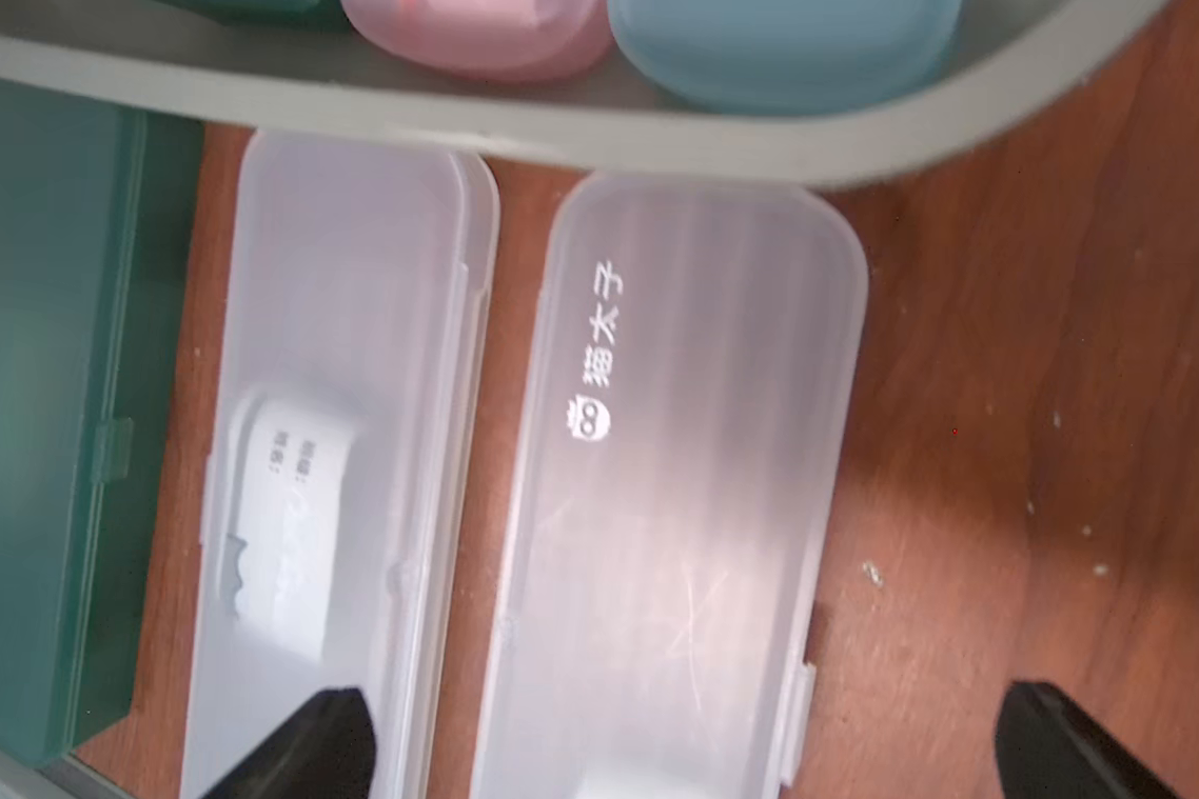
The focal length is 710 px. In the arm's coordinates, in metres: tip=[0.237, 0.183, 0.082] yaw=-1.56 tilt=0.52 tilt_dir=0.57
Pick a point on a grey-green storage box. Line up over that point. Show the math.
Grey-green storage box: pixel (477, 118)
Where the gripper would land: (792, 553)
Offset right in the image ~ -0.042 m
Offset up in the image ~ 0.081 m
Image right, in the arm's axes = (cos(yaw), sin(yaw)) = (cos(-1.56), sin(-1.56)) = (0.011, -1.000)
Image up, in the arm's axes = (-sin(yaw), cos(yaw)) = (1.000, 0.011)
Move = offset right * image right + offset up * image up = -0.042 * (0.011, -1.000) + 0.081 * (1.000, 0.011) = (0.081, 0.043) m
Goal = tip + move = (0.237, 0.183) + (0.081, 0.043) = (0.318, 0.226) m
Distance to move = sqrt(0.081**2 + 0.043**2) = 0.092 m
Lined up before the move (within 0.02 m)? 0.092 >= 0.02, so no
